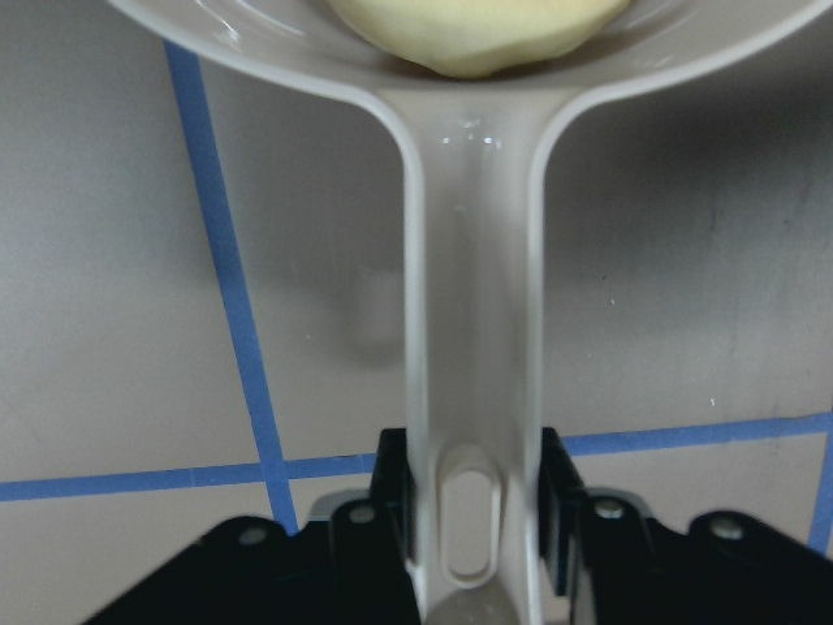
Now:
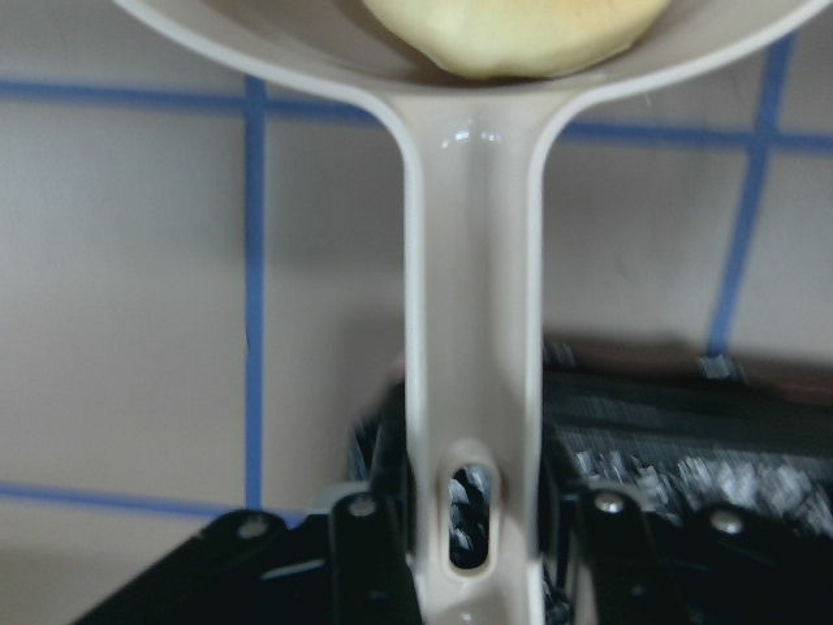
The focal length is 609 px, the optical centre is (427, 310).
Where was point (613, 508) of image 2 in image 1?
on the gripper
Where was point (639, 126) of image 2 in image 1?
[709, 430]
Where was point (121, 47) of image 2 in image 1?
[110, 443]
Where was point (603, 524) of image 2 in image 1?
on the gripper
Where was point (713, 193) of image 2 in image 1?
[794, 476]
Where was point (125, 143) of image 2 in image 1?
[138, 528]
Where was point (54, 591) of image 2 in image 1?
out of view
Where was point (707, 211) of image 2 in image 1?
[788, 492]
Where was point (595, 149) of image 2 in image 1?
[662, 457]
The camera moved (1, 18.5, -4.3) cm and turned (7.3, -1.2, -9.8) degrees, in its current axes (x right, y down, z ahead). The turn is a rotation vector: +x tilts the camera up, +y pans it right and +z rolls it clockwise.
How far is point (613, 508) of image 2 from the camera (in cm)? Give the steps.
Match in image 1: it moves with the camera, so can't triangulate
Estimated depth: about 11.0 cm
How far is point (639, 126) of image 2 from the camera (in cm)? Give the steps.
Match in image 1: (709, 430)
Lens distortion: small
Corrected for the turn = (709, 430) rotated by (-7.3, 1.2, 9.8) degrees = (703, 565)
Shift in y = 565 - 126 = 439 px
Pixels from centre = 565 - 310 = 255 px
Depth = (focal length * move down - pixels from centre * move ahead) / shift = (609 * 18.5 - 255 * (-4.3)) / 439 = (11266.5 - (-1096.5)) / 439 = 12363 / 439 = 28.2 cm
